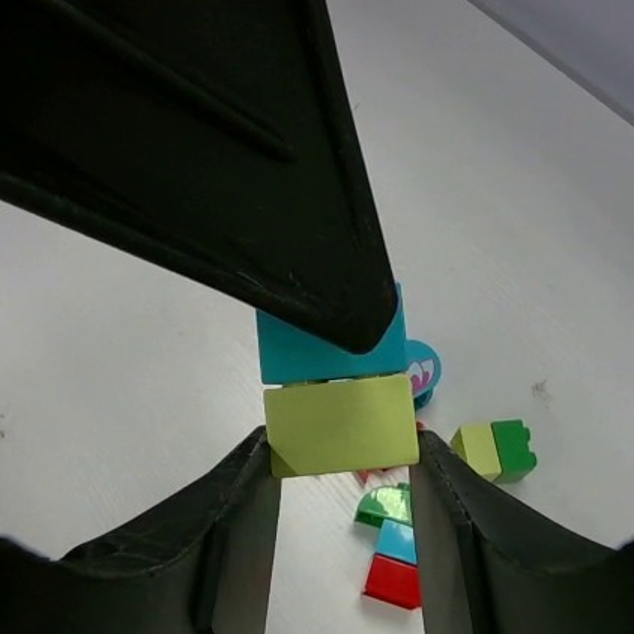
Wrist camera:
Q: What's the z-distance of the yellow-green brick near <334, 427> from the camera (cm)? Number only.
A: 12.3
Q: Is the yellow-green brick near <334, 427> more than 3 centimeters in width?
A: No.
Q: the depth at the green brick near <517, 458> (cm)? Number only.
A: 34.7
Q: Longest visible extent of the yellow-green brick near <334, 427> (cm)? Number only.
A: 3.1
